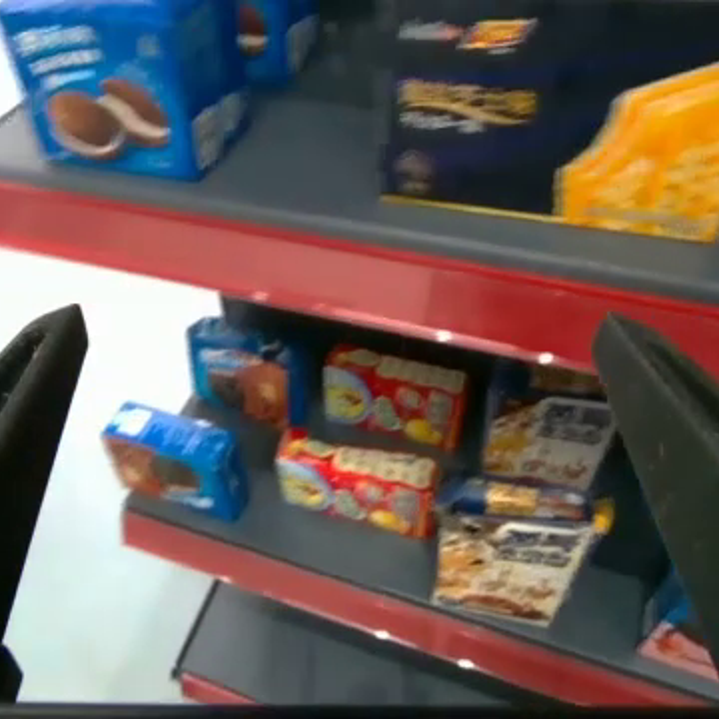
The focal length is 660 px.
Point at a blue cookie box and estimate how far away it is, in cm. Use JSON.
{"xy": [156, 42], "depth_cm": 31.1}
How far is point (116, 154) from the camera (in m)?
0.36
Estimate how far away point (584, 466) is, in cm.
59.1
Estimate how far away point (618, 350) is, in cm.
12.1
